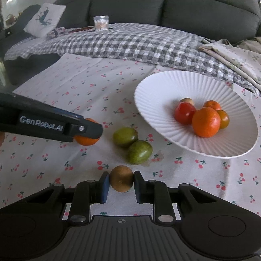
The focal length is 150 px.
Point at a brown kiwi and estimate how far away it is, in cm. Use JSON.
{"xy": [121, 181], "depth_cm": 12.5}
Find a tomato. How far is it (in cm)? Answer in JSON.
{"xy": [184, 113], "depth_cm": 20.5}
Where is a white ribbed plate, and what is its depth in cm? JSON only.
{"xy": [164, 84], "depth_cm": 26.2}
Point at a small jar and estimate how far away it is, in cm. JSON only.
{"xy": [101, 22], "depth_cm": 54.7}
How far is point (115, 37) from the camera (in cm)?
43.3
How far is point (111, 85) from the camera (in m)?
0.319
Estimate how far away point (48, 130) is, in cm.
9.3
